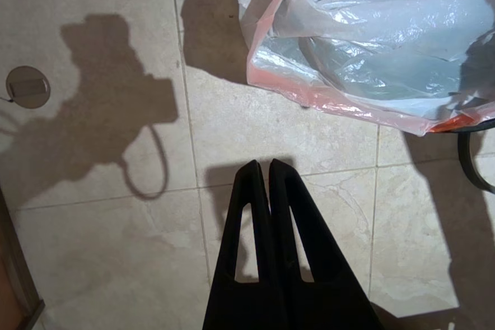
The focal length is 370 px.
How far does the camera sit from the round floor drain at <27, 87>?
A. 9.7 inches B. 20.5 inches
B
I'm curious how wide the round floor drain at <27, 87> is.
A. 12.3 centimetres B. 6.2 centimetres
B
